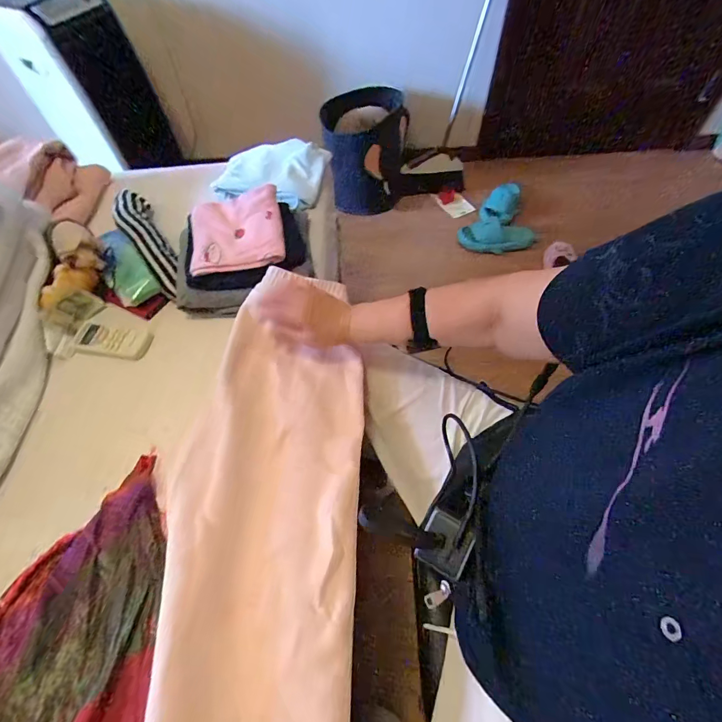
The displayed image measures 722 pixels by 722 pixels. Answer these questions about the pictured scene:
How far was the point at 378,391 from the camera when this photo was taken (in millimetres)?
578

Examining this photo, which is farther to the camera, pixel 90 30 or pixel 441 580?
pixel 90 30

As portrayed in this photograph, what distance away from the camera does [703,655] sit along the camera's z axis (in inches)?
9.07

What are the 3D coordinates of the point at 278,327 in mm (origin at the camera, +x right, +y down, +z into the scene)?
(-121, -50, 565)

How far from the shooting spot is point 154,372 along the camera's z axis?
0.697 m

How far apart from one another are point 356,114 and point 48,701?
1933mm

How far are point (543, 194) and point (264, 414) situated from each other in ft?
4.605

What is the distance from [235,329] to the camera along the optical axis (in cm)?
58.3

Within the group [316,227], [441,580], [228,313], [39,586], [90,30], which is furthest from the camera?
[90,30]

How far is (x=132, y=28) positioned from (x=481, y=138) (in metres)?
1.229

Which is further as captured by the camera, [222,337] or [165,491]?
[222,337]

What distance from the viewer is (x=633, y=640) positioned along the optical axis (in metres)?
0.253

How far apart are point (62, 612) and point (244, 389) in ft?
1.074

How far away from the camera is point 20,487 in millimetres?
588

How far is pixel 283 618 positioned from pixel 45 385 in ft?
1.688

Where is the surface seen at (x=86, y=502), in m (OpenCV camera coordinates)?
(-0.455, 0.235, 0.639)

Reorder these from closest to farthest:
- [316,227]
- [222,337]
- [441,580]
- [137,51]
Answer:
[441,580] → [222,337] → [316,227] → [137,51]

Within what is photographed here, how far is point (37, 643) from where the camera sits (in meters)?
0.427

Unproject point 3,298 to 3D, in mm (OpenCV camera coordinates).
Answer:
(-542, -95, 583)

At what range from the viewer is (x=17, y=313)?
59.4 centimetres

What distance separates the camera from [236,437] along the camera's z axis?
0.546 m

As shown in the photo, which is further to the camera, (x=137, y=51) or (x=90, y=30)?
(x=137, y=51)

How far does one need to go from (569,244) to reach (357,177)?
36.55 inches
